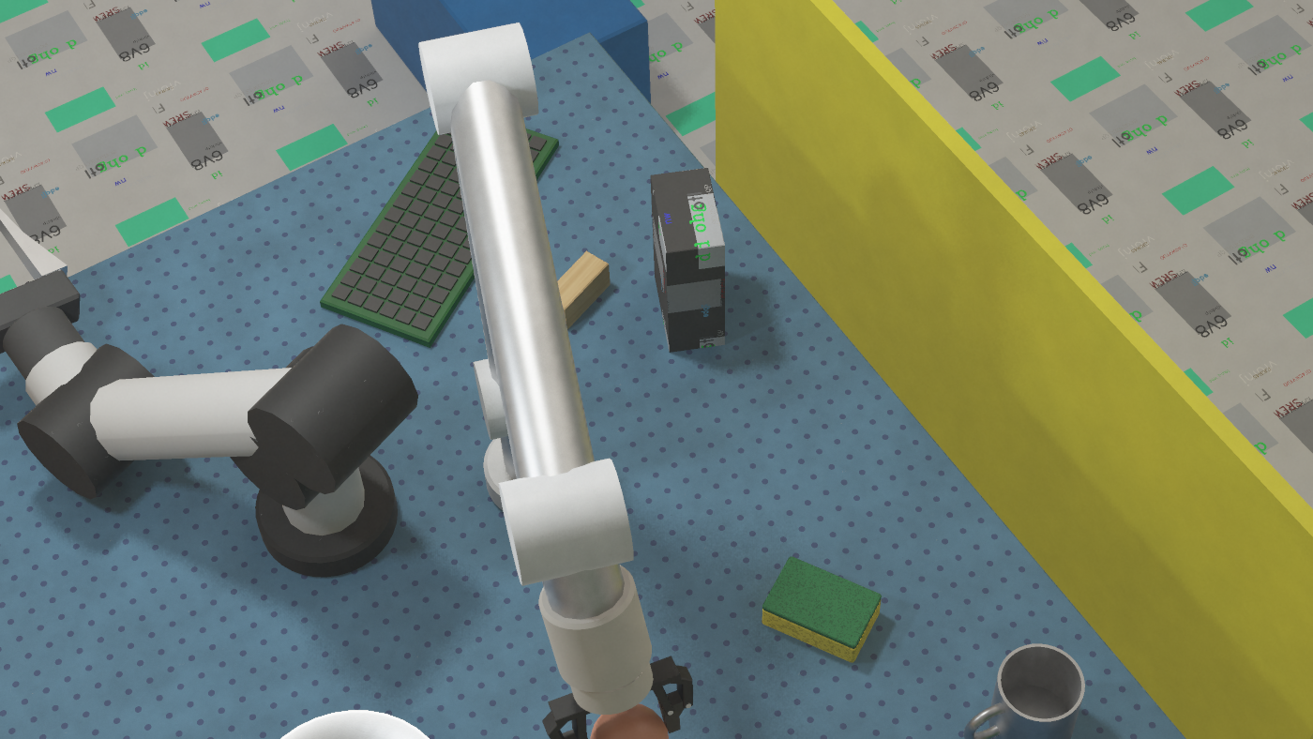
line length the sponge @ column 821, row 609 to the mug @ column 1033, row 697: 0.7 feet
viewer distance to the keyboard @ column 416, row 249: 7.7 feet
the block @ column 582, row 285 z-depth: 7.5 feet
the sponge @ column 821, row 609 observed depth: 6.8 feet
depth at the point at column 1105, row 633: 8.2 feet
the point at column 307, row 531 distance from the point at column 1032, row 82: 5.7 feet
far object the mug @ column 1033, row 697 vs the point at column 548, row 192: The point at column 548, row 192
